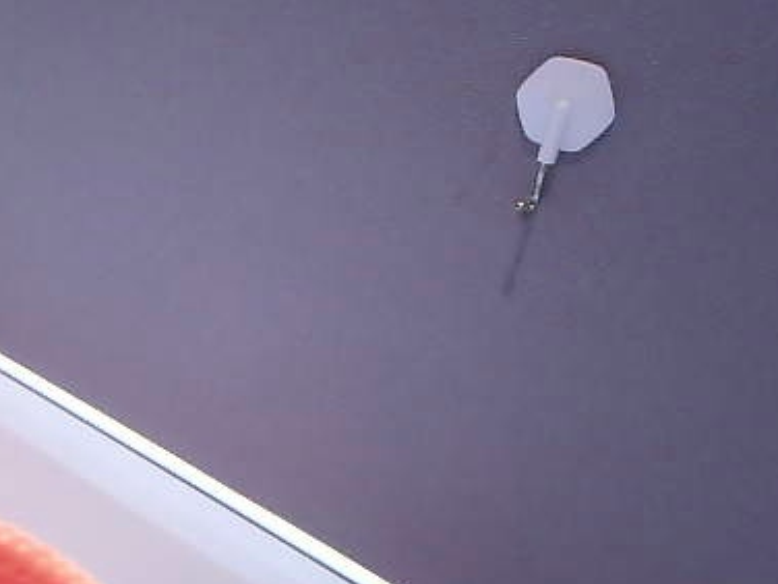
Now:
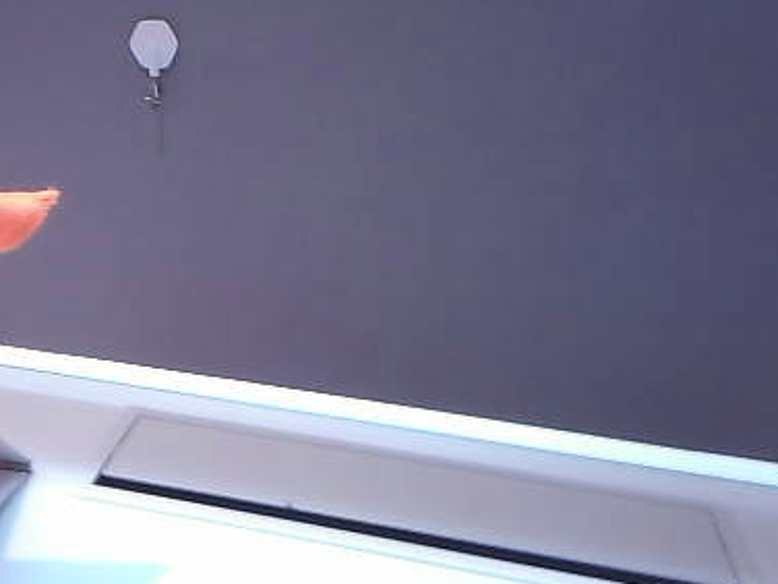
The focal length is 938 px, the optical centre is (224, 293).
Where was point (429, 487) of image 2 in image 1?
out of view
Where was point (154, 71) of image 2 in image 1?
[547, 153]
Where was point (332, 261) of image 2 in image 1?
[766, 568]
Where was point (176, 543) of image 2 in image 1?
out of view
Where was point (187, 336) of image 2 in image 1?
[451, 559]
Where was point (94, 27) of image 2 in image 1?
[454, 43]
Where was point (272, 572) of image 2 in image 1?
out of view
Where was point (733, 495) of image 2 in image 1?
out of view
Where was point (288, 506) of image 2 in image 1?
out of view
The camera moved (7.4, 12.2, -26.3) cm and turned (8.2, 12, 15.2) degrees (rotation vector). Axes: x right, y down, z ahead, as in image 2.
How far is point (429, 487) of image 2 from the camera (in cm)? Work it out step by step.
Match in image 1: out of view, so can't triangulate
Estimated depth ≈ 58.5 cm
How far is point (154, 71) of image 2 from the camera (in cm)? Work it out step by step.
Match in image 1: (547, 153)
Lens distortion: small
Without the rotation = (547, 153) rotated by (-8.2, -12, -15.2) degrees = (311, 241)
Shift in y = 241 - 71 = 170 px
Pixels from centre = 241 - 293 = -52 px
Depth = (focal length * move down - pixels from centre * move ahead) / shift = (938 * 12.2 - (-52) * (-26.3)) / 170 = (11443.6 - 1367.6) / 170 = 10076 / 170 = 59.3 cm
